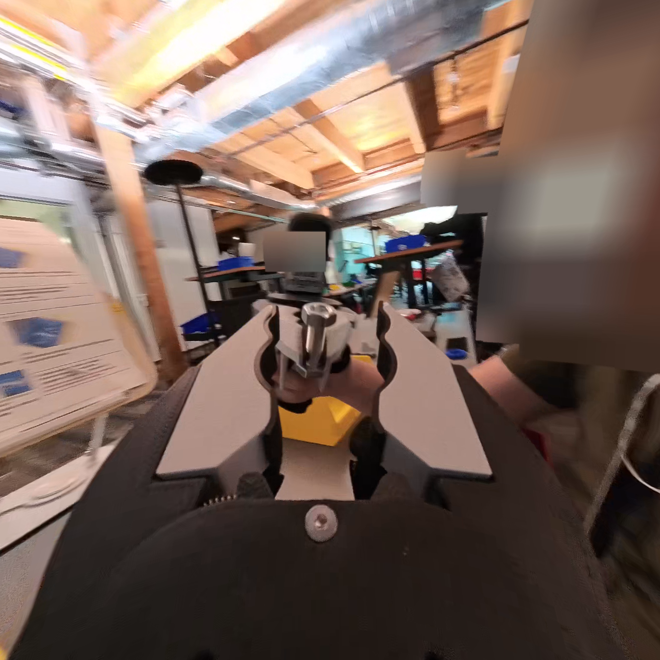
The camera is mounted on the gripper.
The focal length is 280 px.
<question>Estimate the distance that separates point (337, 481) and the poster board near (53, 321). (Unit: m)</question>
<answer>About 0.54 m.</answer>
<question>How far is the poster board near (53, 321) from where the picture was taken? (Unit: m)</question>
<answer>About 0.47 m.</answer>
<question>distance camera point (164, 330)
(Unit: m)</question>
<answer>About 2.98 m.</answer>
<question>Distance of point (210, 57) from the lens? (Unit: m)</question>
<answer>About 2.92 m.</answer>
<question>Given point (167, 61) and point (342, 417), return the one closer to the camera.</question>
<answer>Point (342, 417).</answer>
